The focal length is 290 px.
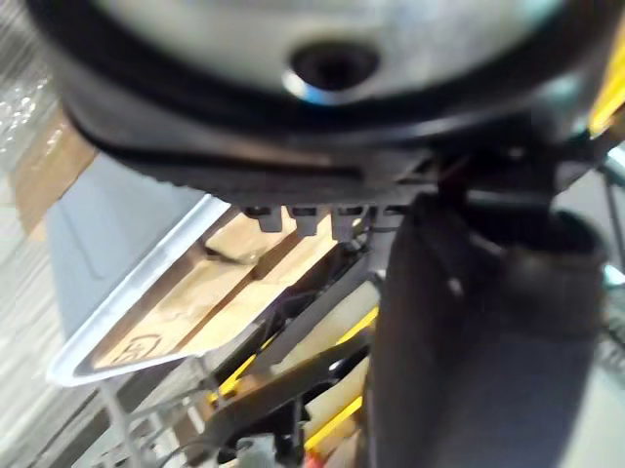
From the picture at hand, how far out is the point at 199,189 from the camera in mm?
67

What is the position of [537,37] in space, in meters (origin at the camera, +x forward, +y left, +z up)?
(0.037, -0.028, 0.028)

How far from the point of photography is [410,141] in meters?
0.048

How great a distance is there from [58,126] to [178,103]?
738mm

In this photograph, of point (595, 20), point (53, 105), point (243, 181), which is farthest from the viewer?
point (53, 105)

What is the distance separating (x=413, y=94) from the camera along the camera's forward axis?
0.044 m

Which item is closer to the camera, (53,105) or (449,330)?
(449,330)

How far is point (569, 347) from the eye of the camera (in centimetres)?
3.8

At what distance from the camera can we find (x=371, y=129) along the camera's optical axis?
0.155ft

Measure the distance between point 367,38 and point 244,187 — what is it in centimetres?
3.8

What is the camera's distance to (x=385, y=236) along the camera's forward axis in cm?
10.3

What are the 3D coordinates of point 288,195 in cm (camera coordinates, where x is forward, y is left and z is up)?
(7.1, 0.9, 1.3)

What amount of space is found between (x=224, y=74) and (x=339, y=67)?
1.7 cm

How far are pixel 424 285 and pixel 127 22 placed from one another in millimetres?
59

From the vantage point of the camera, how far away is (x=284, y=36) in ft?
0.129

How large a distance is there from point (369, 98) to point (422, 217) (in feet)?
0.071

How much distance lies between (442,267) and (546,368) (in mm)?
19

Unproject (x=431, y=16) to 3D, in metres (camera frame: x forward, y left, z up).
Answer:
(0.038, -0.014, 0.031)

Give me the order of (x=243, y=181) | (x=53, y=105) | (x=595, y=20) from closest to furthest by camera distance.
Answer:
(x=595, y=20) < (x=243, y=181) < (x=53, y=105)

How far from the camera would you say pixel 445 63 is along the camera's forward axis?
0.135ft

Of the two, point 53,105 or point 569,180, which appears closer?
point 569,180

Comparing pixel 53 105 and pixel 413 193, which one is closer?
pixel 413 193

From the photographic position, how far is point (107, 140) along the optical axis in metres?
0.052
